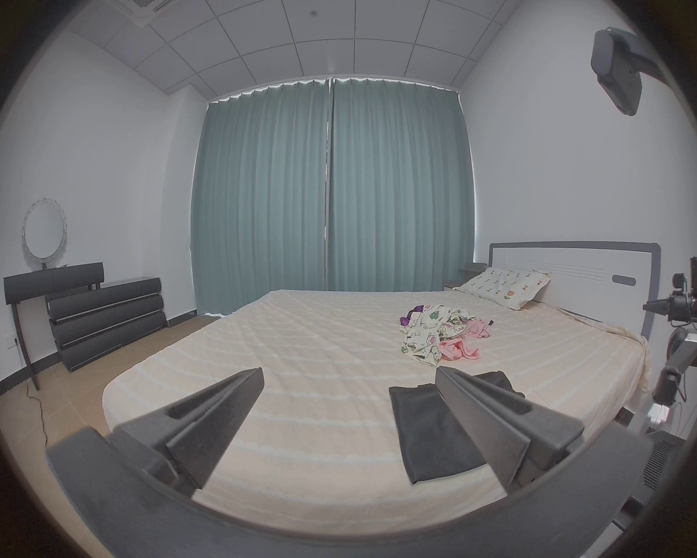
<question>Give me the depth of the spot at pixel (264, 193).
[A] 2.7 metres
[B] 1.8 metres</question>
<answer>B</answer>
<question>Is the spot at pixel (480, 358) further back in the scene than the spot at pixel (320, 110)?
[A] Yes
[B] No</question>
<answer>B</answer>
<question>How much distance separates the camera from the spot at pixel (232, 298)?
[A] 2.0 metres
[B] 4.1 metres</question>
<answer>A</answer>
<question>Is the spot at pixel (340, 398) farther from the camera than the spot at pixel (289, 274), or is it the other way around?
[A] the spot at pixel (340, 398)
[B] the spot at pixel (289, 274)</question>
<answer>B</answer>
